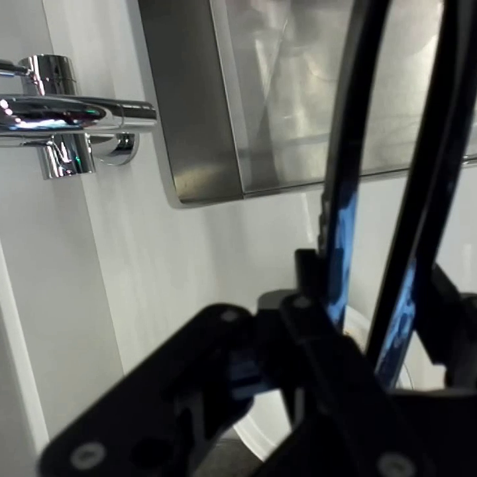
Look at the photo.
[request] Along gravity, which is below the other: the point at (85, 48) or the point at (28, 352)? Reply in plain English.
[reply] The point at (85, 48) is lower.
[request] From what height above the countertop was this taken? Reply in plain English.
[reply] The camera is at 14.7 in.
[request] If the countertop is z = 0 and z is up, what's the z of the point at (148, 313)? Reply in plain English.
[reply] It's 0.0 in up.
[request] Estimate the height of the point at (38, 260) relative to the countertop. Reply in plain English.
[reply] Its height is 2.9 in.
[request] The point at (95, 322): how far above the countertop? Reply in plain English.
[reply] Its height is 1.0 in.
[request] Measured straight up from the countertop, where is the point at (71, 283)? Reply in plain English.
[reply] It's 1.7 in up.
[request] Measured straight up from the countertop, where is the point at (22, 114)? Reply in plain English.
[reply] Its height is 7.7 in.
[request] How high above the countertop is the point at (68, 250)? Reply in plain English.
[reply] Its height is 1.6 in.
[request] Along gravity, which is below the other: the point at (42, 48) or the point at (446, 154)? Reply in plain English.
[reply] The point at (42, 48) is lower.
